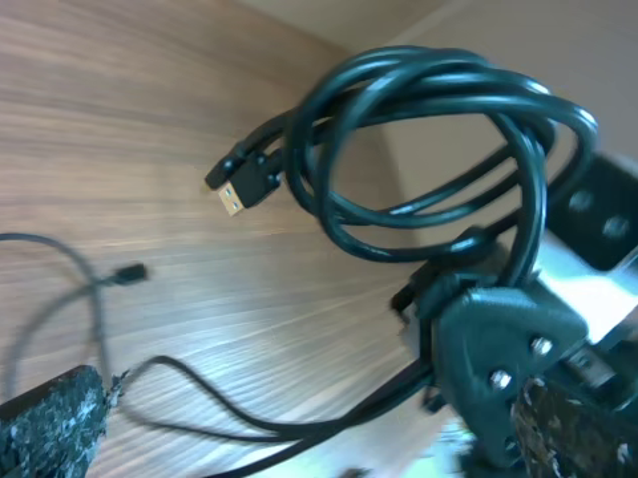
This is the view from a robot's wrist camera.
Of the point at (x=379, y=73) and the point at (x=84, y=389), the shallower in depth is the point at (x=84, y=389).
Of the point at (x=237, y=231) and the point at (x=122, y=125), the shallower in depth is the point at (x=122, y=125).
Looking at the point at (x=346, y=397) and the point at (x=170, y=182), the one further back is the point at (x=346, y=397).
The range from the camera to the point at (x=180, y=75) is 55.7 cm.
